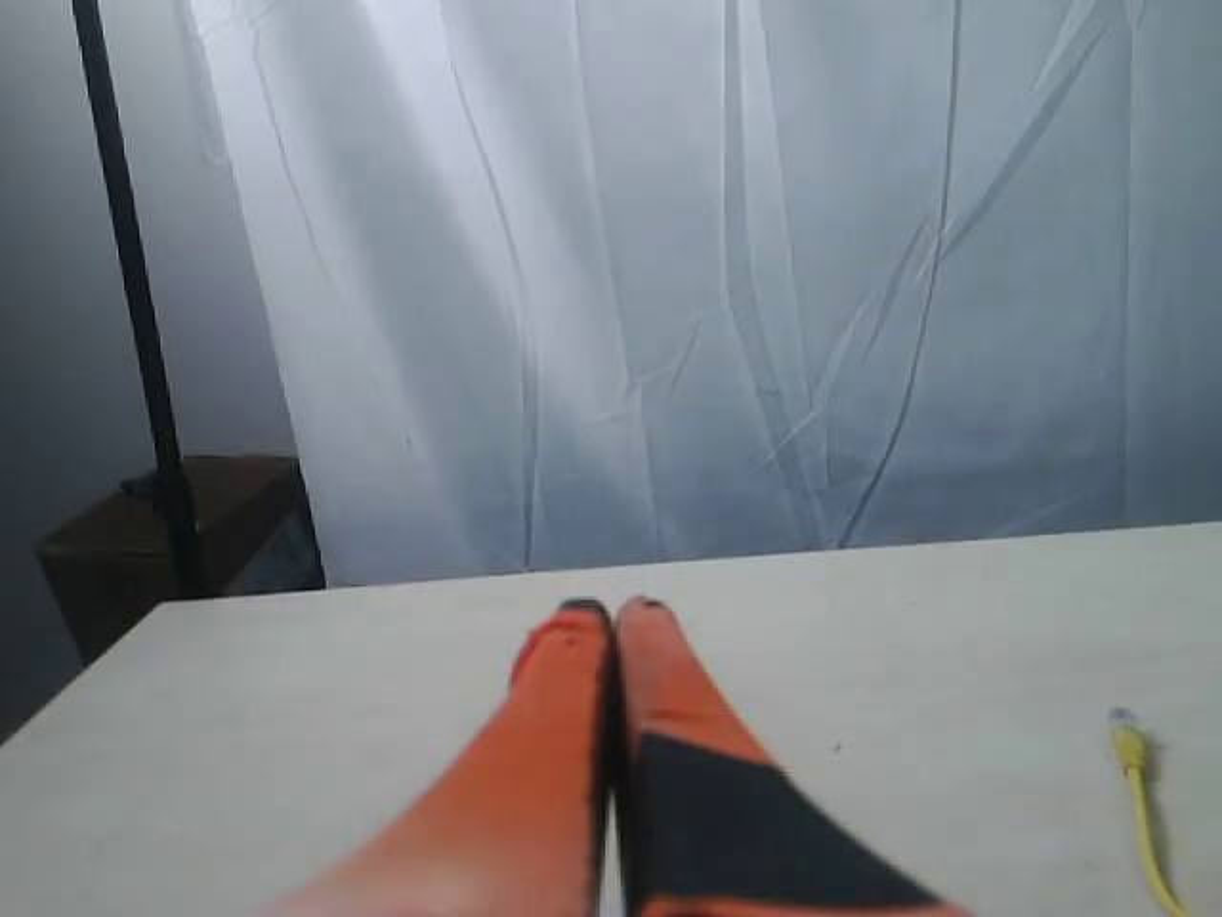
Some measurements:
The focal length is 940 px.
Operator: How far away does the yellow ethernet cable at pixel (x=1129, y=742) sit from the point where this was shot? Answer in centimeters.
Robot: 45.1
